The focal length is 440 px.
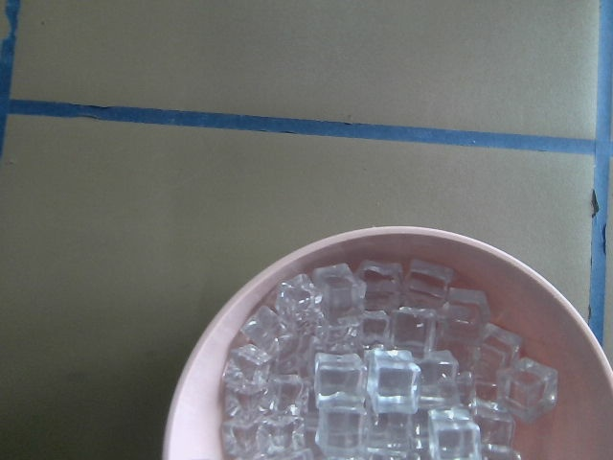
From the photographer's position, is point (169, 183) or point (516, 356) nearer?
point (516, 356)

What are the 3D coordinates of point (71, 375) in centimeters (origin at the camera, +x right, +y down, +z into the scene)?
(-15.4, 9.5, 28.8)

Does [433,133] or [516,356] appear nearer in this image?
[516,356]

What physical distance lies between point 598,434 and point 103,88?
345 mm

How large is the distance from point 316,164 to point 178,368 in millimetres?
162

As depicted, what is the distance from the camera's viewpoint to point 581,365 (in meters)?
0.207

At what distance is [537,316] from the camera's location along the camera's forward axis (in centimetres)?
21.8

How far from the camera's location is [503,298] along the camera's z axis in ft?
0.761

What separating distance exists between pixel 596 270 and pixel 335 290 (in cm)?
18.7

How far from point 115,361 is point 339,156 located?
7.87 inches

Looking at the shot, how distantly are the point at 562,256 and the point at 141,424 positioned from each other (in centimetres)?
30.0

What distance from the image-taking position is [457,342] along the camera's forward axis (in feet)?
0.801

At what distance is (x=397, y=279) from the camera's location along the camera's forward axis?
0.246 meters

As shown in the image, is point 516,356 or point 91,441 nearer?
point 516,356

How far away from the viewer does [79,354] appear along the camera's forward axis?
28.9 cm

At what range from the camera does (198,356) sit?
0.193 m

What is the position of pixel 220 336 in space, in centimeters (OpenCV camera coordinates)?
(-4.2, 5.2, 21.2)

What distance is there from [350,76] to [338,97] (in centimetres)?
1.7

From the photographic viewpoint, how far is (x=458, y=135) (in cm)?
30.0

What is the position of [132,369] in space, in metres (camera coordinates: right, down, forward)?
(-0.114, 0.092, 0.289)

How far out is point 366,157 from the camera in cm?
29.8
